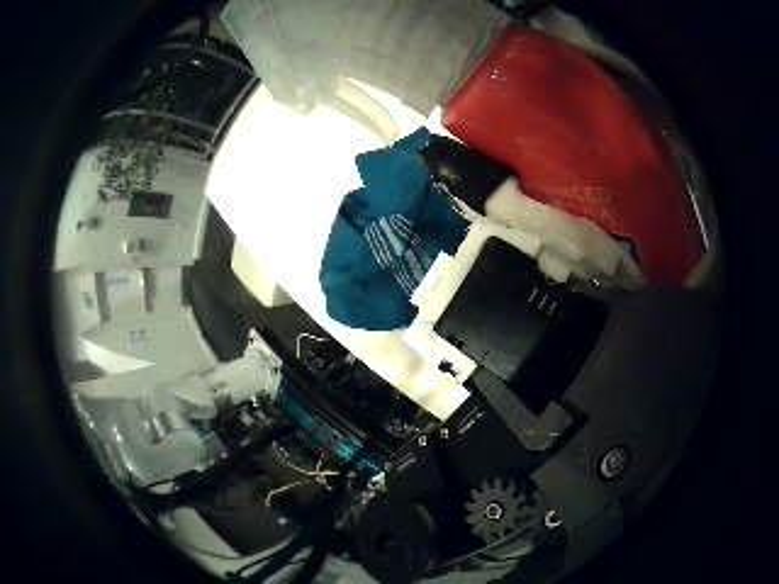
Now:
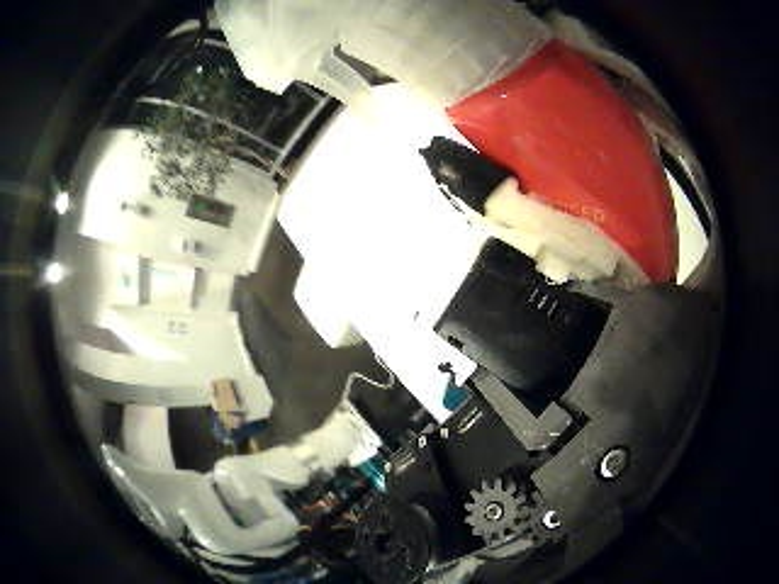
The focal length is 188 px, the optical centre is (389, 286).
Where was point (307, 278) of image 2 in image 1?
[239, 246]
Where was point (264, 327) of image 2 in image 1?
[216, 312]
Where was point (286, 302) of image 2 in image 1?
[227, 279]
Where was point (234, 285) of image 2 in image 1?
[183, 277]
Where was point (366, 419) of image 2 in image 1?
[269, 345]
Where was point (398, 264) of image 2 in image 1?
[284, 197]
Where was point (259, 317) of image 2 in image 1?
[211, 304]
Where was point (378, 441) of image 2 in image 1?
[281, 365]
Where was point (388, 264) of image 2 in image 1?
[278, 200]
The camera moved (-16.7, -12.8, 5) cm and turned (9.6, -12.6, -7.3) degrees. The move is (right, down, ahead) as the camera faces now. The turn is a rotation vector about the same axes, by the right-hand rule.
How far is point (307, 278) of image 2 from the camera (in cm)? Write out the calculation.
Same point in image 1: (239, 246)
Lens distortion: too large to triangulate
Estimated depth ≈ 119.8 cm
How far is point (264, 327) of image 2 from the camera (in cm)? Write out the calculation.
Same point in image 1: (216, 312)
Lens distortion: too large to triangulate
Estimated depth ≈ 228.3 cm
